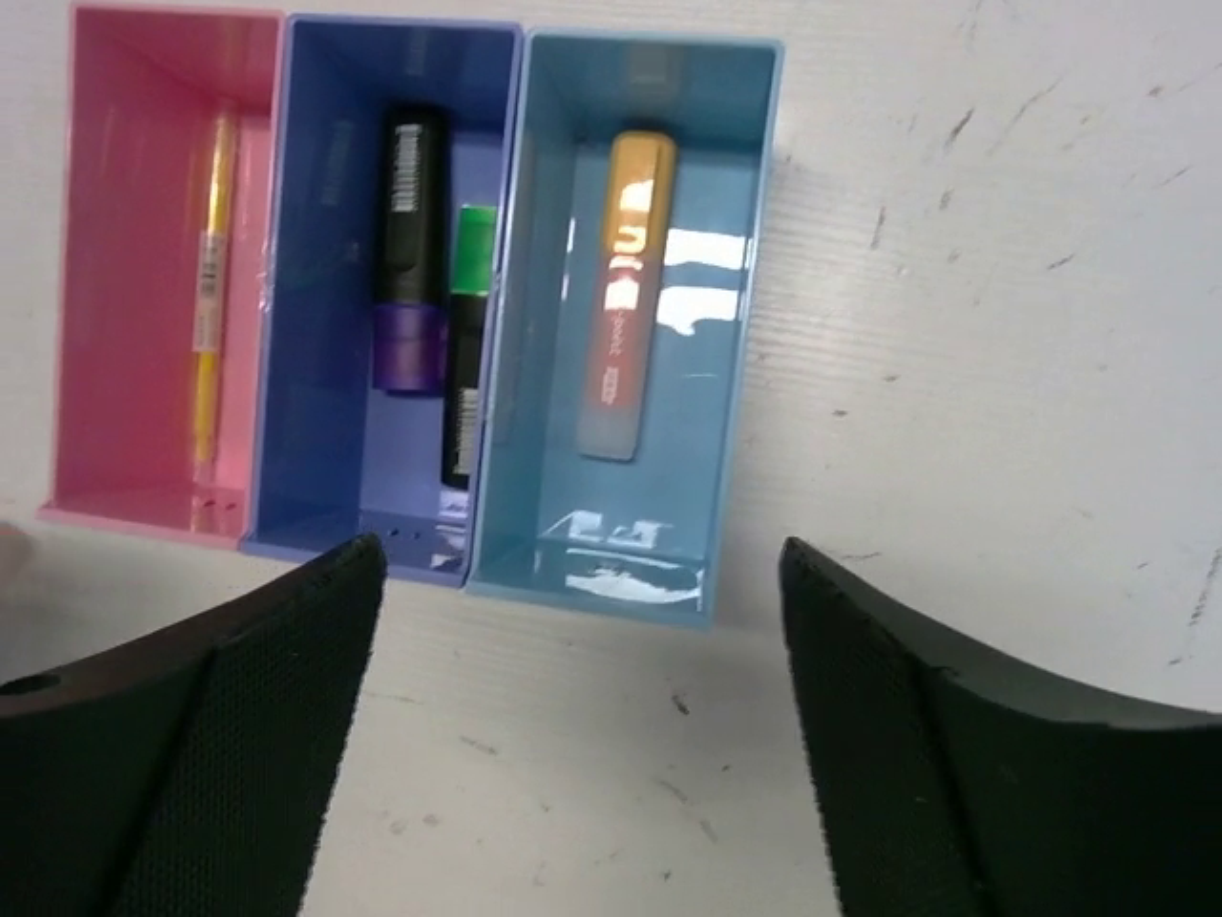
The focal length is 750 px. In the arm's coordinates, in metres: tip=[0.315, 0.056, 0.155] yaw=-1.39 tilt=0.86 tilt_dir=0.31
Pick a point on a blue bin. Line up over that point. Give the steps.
Blue bin: at (579, 533)
Spot straight below the gripper: (648, 500)
Gap right in the picture ~ -0.027 m
Gap up in the picture ~ -0.014 m
Picture right, in the arm's axes = (cos(yaw), sin(yaw)) = (cos(-1.39), sin(-1.39)) = (0.180, -0.984)
Picture up, in the arm's axes = (-sin(yaw), cos(yaw)) = (0.984, 0.180)
Move = gap right * picture right + gap up * picture up = -0.027 * (0.180, -0.984) + (-0.014) * (0.984, 0.180) = (-0.019, 0.024) m
Goal = tip + move = (0.315, 0.056) + (-0.019, 0.024) = (0.296, 0.080) m
Length of the move = sqrt((-0.019)**2 + 0.024**2) = 0.031 m
Lined up before the move (within 0.02 m)? 0.031 >= 0.02, so no
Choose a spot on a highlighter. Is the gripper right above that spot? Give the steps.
Highlighter: at (634, 218)
Spot straight below the gripper: (648, 500)
Gap right in the picture ~ -0.004 m
Gap up in the picture ~ 0.100 m
Picture right, in the arm's axes = (cos(yaw), sin(yaw)) = (cos(-1.39), sin(-1.39)) = (0.180, -0.984)
Picture up, in the arm's axes = (-sin(yaw), cos(yaw)) = (0.984, 0.180)
Move = gap right * picture right + gap up * picture up = -0.004 * (0.180, -0.984) + 0.100 * (0.984, 0.180) = (0.098, 0.022) m
Goal = tip + move = (0.315, 0.056) + (0.098, 0.022) = (0.413, 0.078) m
Length of the move = sqrt(0.098**2 + 0.022**2) = 0.100 m
Lined up (within 0.02 m)? 0.100 >= 0.02, so no
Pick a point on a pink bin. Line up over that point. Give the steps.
Pink bin: at (155, 71)
Spot straight below the gripper: (648, 500)
Gap right in the picture ~ -0.175 m
Gap up in the picture ~ 0.153 m
Picture right, in the arm's axes = (cos(yaw), sin(yaw)) = (cos(-1.39), sin(-1.39)) = (0.180, -0.984)
Picture up, in the arm's axes = (-sin(yaw), cos(yaw)) = (0.984, 0.180)
Move = gap right * picture right + gap up * picture up = -0.175 * (0.180, -0.984) + 0.153 * (0.984, 0.180) = (0.119, 0.200) m
Goal = tip + move = (0.315, 0.056) + (0.119, 0.200) = (0.434, 0.256) m
Length of the move = sqrt(0.119**2 + 0.200**2) = 0.233 m
Lined up before the move (within 0.02 m)? 0.233 >= 0.02, so no
